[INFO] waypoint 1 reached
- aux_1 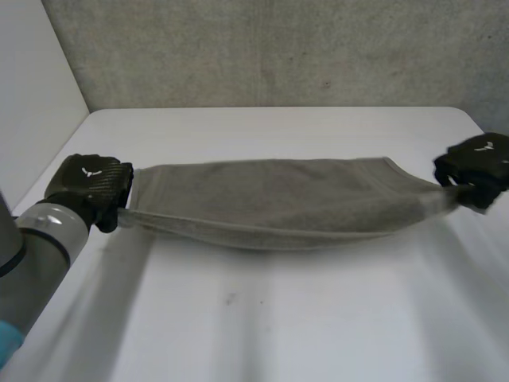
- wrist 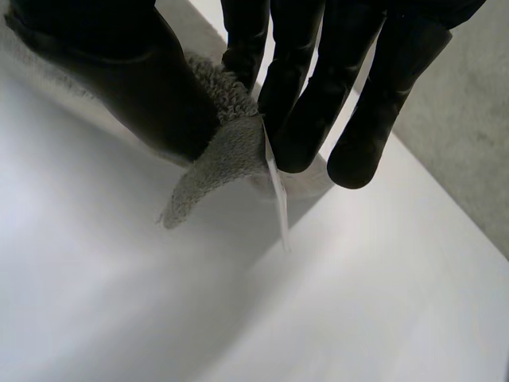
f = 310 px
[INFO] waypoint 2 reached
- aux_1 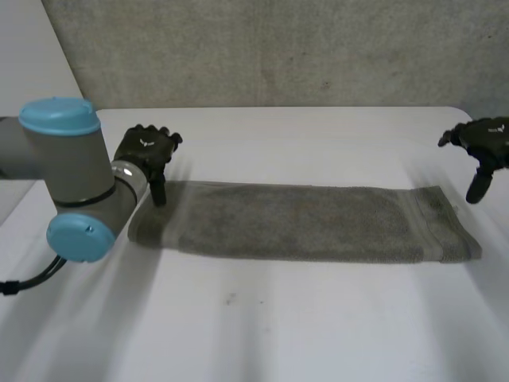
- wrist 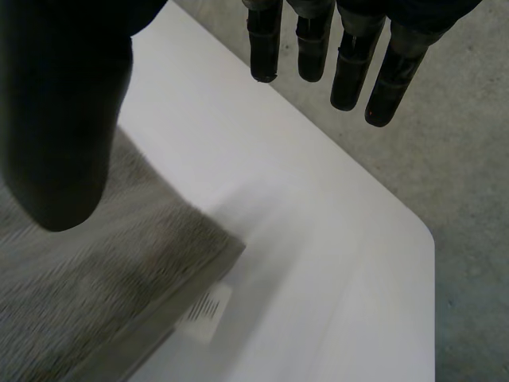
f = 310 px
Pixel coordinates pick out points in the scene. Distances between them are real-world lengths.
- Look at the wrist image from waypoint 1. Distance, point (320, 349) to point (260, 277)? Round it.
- ~8 centimeters
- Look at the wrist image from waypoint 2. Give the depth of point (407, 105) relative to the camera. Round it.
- ~54 centimeters
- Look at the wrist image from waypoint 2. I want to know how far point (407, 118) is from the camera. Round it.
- ~54 centimeters
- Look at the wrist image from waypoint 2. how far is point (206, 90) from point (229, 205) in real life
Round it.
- ~23 centimeters
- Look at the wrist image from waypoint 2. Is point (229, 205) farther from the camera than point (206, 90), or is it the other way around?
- Point (206, 90)
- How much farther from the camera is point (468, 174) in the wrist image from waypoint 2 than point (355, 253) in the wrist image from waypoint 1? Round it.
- 17 centimeters
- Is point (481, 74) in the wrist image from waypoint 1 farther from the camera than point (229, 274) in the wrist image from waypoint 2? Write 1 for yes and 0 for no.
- 1
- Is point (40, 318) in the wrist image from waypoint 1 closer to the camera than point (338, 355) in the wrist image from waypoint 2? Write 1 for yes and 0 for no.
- 1
